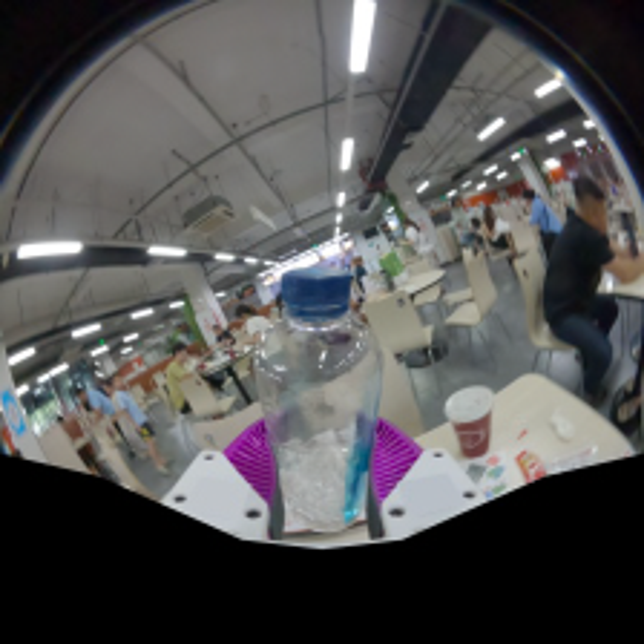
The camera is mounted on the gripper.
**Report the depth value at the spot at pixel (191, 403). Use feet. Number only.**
6.9

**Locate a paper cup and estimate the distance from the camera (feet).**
(472, 421), 1.1 ft

